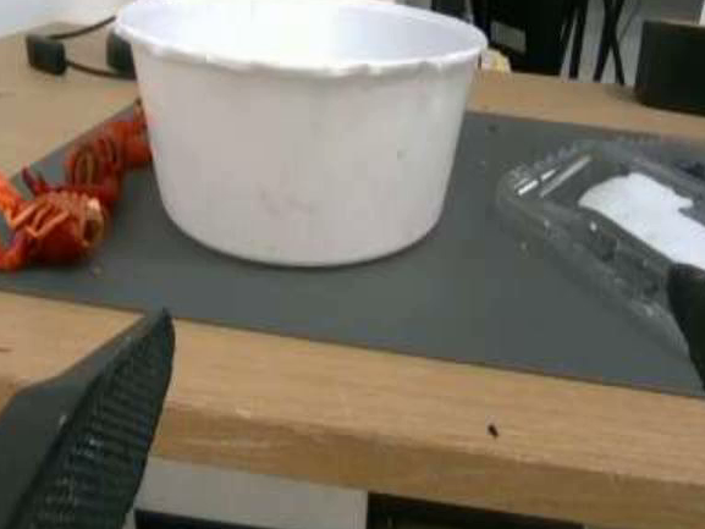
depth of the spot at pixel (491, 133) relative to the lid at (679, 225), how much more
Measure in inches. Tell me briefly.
9.4 inches farther.
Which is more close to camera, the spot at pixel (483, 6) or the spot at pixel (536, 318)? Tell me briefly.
The spot at pixel (536, 318) is closest.
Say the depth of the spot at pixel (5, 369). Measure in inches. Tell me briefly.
Roughly 10.1 inches from the viewpoint.
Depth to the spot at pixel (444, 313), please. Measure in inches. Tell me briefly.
The camera is 12.0 inches from the spot at pixel (444, 313).
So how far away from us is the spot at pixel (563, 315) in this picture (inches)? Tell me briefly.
Estimated at 12.2 inches.
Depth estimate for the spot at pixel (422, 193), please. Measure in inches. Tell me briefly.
Roughly 13.5 inches from the viewpoint.
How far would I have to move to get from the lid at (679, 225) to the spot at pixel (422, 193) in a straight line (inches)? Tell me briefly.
Best guess: 5.8 inches.
